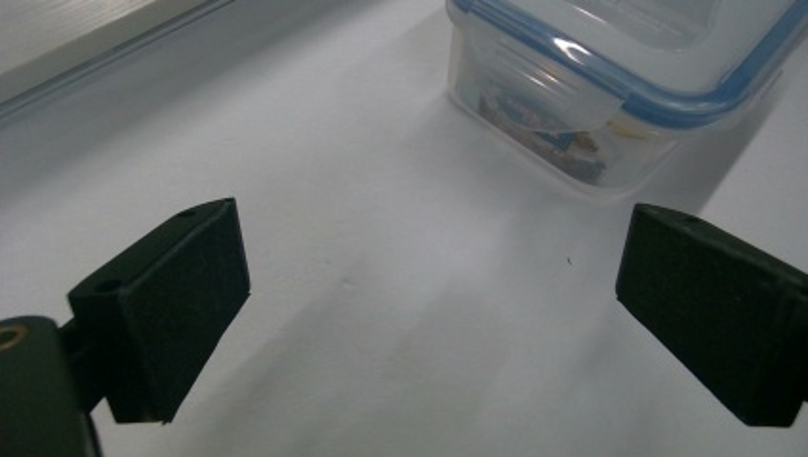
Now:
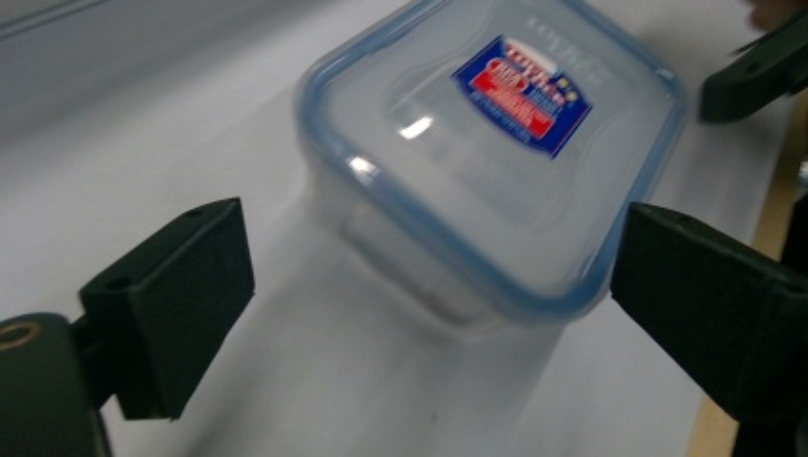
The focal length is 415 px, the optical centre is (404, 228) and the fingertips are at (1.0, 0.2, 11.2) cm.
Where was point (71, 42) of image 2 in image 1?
out of view
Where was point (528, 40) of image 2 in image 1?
out of view
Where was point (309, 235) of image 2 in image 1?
[450, 119]
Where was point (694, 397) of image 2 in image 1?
out of view
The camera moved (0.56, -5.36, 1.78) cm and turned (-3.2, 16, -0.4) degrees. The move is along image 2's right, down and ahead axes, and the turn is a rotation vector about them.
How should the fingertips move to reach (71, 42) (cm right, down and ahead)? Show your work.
Same point in image 1: out of view, so can't triangulate
Depth by eye ≈ 14.7 cm
Right of the camera ≈ -11.9 cm
Down from the camera ≈ -6.7 cm
From the fingertips = (right, down, depth) - fingertips = (-11.9, -6.7, 14.7) - (1.0, 0.2, 11.2) = (-12.9, -6.9, 3.5) cm
Is that point where the fingertips would close? no
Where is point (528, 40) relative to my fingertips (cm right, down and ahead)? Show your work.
Same point in image 1: out of view, so can't triangulate
Depth by eye ≈ 13.3 cm
Right of the camera = (x - centre x) * depth / focal length = (528 - 404) * 13.3 / 415 = 4.0 cm
Down from the camera = (y - centre y) * depth / focal length = (40 - 228) * 13.3 / 415 = -6.0 cm
From the fingertips = (right, down, depth) - fingertips = (4.0, -6.0, 13.3) - (1.0, 0.2, 11.2) = (3.0, -6.2, 2.1) cm
Is that point where the fingertips would close? no
